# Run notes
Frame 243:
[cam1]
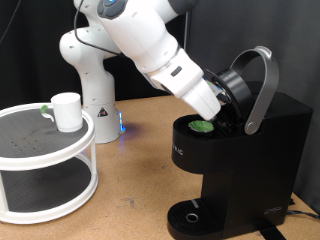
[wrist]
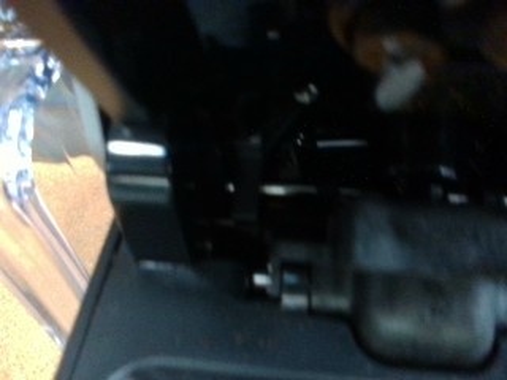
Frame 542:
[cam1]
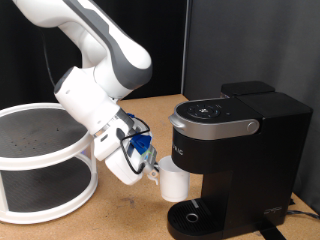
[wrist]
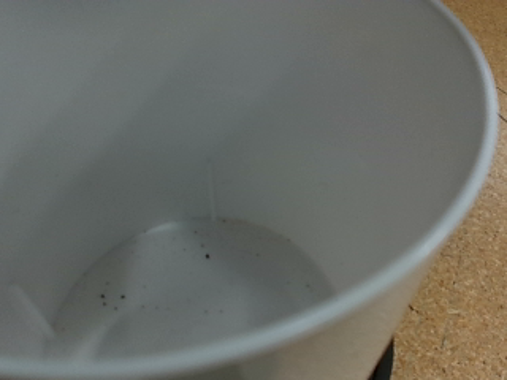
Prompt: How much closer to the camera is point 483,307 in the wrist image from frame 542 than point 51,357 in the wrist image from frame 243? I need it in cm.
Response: 14.8 centimeters

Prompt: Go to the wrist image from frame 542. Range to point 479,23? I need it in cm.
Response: 40.9 centimeters

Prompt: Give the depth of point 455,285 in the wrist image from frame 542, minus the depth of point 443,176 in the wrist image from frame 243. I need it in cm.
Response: 13.3 centimeters

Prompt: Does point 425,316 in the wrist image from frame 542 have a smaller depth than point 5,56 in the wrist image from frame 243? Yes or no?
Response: No

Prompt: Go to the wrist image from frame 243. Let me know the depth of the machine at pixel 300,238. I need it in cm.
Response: 8.1 centimeters

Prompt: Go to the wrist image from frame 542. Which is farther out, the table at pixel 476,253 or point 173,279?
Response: The table at pixel 476,253

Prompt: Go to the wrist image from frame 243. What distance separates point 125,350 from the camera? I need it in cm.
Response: 8.1 centimeters

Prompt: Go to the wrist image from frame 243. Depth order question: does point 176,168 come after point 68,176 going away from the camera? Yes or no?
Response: No

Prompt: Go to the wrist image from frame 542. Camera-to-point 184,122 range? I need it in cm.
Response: 17.0 centimeters

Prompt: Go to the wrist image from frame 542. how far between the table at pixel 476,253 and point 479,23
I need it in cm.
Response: 25.8 centimeters

